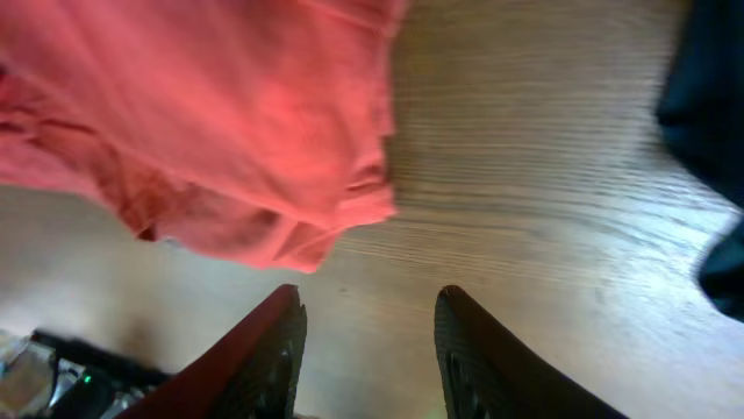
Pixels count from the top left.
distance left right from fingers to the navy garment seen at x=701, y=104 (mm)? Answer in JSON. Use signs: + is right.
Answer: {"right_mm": 107}
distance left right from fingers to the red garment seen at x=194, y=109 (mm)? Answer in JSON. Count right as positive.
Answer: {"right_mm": -66}
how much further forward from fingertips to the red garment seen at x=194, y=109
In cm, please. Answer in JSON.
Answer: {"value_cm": 7.1}
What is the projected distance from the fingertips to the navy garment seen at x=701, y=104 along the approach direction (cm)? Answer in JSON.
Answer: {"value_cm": 5.3}
